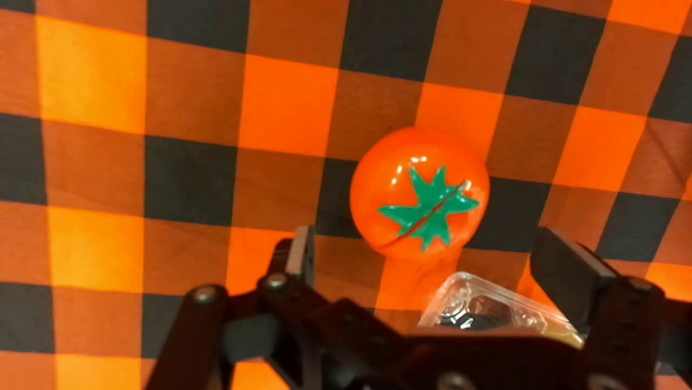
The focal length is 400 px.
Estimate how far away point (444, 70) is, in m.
0.185
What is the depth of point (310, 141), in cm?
18.3
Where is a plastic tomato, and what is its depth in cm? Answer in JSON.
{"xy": [378, 184], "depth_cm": 15.6}
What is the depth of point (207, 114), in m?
0.177
